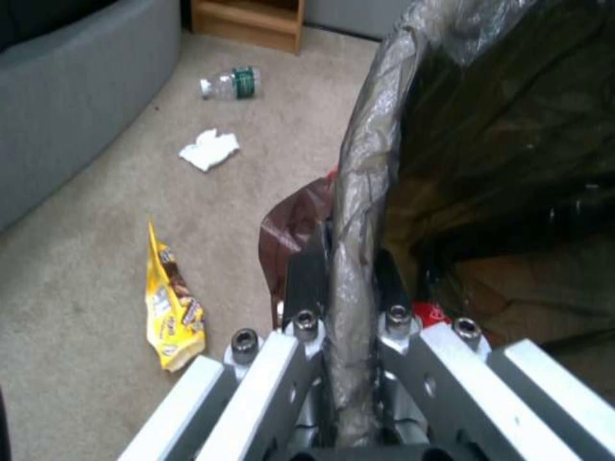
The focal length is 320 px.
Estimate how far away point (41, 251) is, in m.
0.490
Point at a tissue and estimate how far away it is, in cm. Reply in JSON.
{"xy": [209, 149], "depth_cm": 72.5}
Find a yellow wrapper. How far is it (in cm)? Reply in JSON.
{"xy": [172, 307], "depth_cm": 45.9}
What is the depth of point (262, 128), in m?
0.832
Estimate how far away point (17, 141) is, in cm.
47.9
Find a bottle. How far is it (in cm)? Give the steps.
Pixel: (230, 83)
Endpoints: (200, 89), (260, 81)
Size in pixels = sqrt((260 - 200)^2 + (89 - 81)^2) = 61 px
Physical size: about 17.0 cm
Distance from the camera = focal length * physical size / size in pixels = 320 * 17.0 / 61 = 89.2 cm
